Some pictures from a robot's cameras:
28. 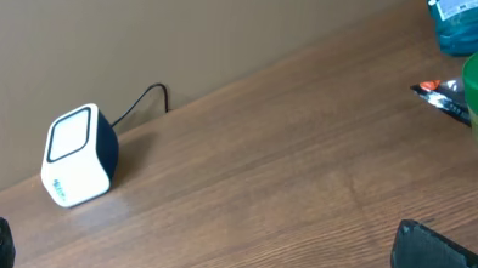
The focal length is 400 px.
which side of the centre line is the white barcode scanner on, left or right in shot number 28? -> Left
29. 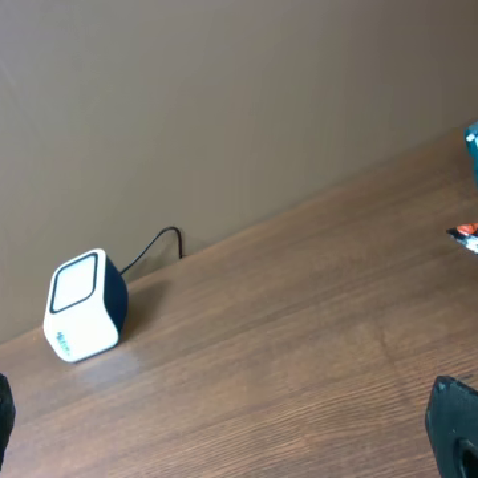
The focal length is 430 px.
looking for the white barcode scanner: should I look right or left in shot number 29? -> Left
